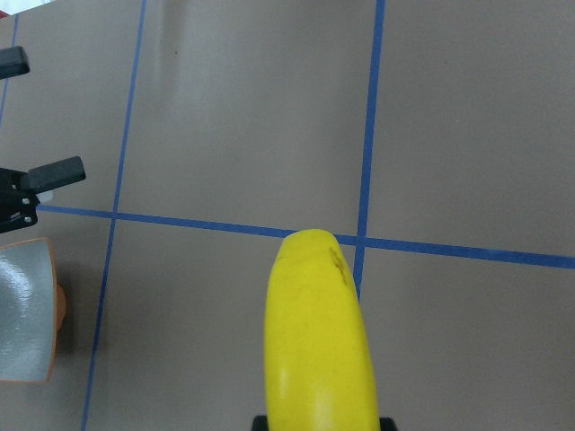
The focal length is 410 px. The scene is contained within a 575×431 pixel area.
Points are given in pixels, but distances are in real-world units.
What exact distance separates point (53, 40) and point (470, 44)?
2.492 ft

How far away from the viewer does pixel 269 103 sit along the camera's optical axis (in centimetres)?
57.3

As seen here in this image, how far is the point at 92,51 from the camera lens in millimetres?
742

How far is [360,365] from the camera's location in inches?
5.61

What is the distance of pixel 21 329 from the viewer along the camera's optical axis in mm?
488

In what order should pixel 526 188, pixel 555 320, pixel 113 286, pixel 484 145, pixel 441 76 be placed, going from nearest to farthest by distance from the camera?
1. pixel 555 320
2. pixel 526 188
3. pixel 484 145
4. pixel 441 76
5. pixel 113 286

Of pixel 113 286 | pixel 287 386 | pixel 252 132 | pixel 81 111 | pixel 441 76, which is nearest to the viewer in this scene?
pixel 287 386

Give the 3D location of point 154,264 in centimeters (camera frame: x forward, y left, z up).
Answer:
(59.7, 19.1, -7.3)

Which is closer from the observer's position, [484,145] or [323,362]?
[323,362]

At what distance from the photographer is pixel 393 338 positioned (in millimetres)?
409

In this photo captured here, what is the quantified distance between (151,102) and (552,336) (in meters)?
0.61

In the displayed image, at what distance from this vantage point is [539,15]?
43.9 centimetres

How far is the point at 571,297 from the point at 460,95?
232 mm

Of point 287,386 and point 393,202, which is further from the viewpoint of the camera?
point 393,202

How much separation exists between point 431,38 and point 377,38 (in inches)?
2.52

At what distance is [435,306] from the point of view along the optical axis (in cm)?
40.0

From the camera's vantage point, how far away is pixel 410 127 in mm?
472

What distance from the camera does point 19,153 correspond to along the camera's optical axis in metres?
0.80

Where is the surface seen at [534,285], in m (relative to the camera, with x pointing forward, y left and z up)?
(0.367, -0.219, -0.064)

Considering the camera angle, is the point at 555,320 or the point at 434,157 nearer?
the point at 555,320

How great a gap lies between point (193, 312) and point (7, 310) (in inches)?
8.54

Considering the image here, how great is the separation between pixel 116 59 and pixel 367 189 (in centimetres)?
50.8

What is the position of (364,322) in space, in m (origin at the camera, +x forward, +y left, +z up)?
(0.428, -0.079, -0.113)
